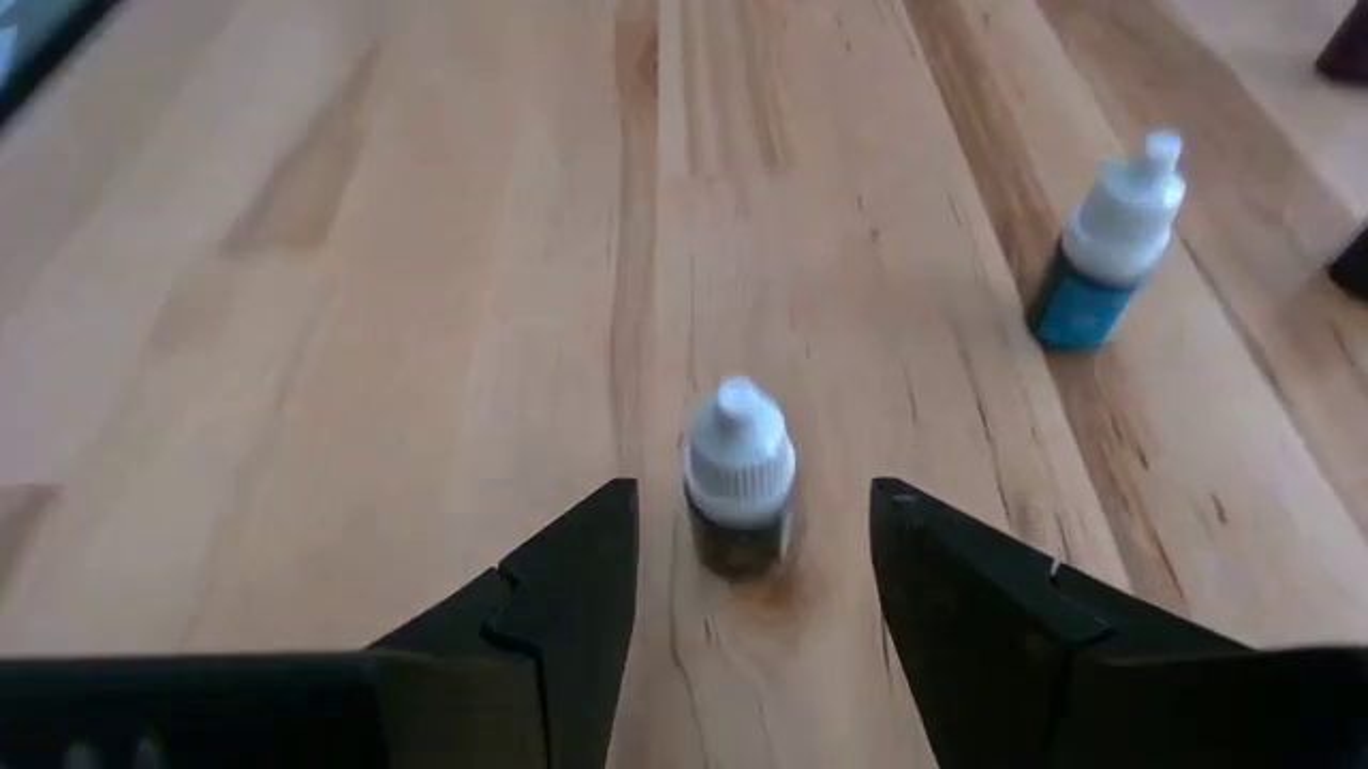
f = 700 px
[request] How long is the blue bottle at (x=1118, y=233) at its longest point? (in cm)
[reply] around 4.9 centimeters
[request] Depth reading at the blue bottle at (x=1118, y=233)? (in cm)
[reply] around 12.9 centimeters
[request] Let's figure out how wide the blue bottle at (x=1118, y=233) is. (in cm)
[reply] around 1.7 centimeters
